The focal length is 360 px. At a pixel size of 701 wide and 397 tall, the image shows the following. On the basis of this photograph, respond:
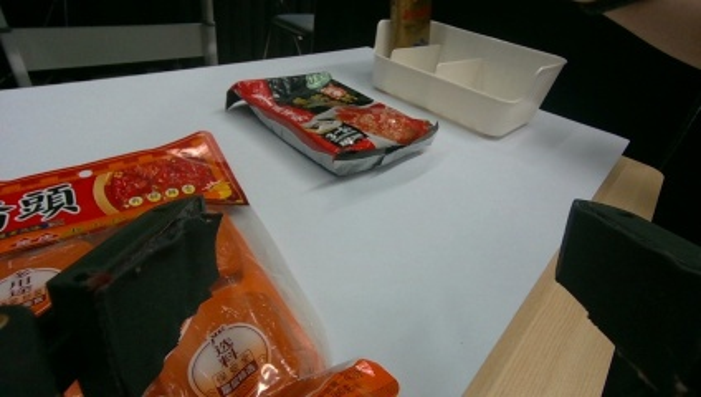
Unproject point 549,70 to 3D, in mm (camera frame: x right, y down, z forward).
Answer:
(238, -154, 426)

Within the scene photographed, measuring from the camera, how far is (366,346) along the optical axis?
19.3cm

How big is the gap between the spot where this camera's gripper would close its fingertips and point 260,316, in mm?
99

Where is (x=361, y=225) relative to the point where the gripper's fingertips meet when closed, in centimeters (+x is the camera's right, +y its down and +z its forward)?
(-0.2, 1.3, 16.2)

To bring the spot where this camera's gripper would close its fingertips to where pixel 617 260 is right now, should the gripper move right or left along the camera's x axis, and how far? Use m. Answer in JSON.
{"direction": "right", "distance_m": 0.045}

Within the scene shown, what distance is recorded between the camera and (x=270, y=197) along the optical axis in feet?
0.945

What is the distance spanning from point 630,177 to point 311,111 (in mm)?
420

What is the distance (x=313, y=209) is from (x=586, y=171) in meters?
0.334

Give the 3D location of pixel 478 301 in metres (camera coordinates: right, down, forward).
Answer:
(0.082, 0.066, 0.231)

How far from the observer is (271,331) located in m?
0.172

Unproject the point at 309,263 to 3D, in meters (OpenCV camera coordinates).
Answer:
(-0.027, 0.042, 0.235)

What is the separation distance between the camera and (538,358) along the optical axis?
0.219 meters

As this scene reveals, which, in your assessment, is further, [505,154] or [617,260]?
[505,154]

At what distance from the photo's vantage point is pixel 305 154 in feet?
1.156

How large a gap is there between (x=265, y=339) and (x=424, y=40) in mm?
520

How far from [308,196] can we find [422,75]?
26.5 cm

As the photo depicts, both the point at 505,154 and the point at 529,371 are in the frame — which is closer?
the point at 529,371

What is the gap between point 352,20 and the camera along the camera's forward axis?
1.405 m

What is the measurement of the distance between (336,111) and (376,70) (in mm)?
190

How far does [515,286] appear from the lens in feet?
0.806

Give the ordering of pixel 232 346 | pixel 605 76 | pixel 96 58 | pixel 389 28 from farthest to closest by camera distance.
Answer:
pixel 96 58
pixel 605 76
pixel 389 28
pixel 232 346

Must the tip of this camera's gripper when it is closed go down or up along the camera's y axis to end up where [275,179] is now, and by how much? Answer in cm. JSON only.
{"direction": "up", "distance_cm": 2.4}

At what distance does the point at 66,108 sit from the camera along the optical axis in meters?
0.358

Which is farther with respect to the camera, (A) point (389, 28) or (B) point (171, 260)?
(A) point (389, 28)

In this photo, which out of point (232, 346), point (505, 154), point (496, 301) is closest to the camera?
point (232, 346)

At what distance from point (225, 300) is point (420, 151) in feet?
0.900

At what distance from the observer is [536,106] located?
0.479 m
